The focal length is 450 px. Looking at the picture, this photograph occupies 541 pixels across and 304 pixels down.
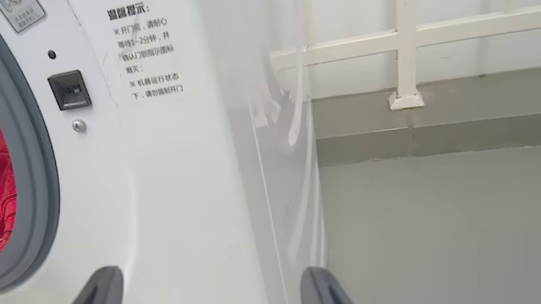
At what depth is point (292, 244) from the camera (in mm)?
403

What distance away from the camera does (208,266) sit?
28.8 centimetres

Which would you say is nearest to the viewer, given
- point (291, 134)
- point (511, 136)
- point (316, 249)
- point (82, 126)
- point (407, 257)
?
point (82, 126)

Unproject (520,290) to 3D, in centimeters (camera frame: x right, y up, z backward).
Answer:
(34.7, -19.5, -66.2)

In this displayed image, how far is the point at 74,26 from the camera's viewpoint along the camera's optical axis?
241mm

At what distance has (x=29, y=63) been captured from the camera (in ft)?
0.845

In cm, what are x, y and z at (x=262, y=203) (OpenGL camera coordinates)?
(-0.5, -3.4, -30.1)

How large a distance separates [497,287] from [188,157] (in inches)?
23.24

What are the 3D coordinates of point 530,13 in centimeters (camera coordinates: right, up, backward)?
(49.3, 26.2, -96.9)

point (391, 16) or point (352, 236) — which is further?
point (391, 16)

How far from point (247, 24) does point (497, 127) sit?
810 mm

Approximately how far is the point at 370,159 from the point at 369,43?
242 mm

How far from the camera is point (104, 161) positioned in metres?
0.281

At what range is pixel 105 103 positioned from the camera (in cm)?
26.1

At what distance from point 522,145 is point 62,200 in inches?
36.36

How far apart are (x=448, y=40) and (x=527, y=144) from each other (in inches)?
10.11

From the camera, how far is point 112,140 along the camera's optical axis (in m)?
0.271

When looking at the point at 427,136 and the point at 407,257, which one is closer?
the point at 407,257

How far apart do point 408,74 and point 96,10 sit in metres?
0.907

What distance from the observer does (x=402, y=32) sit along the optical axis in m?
0.994

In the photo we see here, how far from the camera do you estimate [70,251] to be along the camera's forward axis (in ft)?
1.066

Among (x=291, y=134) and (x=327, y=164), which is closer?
(x=291, y=134)

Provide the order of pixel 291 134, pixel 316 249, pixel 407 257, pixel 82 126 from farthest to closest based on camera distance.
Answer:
pixel 407 257 > pixel 316 249 > pixel 291 134 > pixel 82 126
